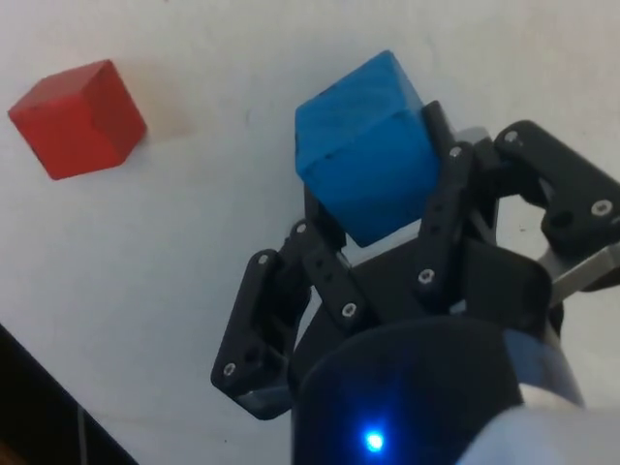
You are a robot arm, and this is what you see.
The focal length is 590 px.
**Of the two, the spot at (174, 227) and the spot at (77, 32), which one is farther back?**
The spot at (174, 227)

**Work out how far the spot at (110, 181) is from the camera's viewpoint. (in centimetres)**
42.6 centimeters

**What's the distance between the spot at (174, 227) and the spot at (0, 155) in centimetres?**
12.9 centimeters

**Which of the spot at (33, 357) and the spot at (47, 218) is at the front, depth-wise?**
The spot at (47, 218)

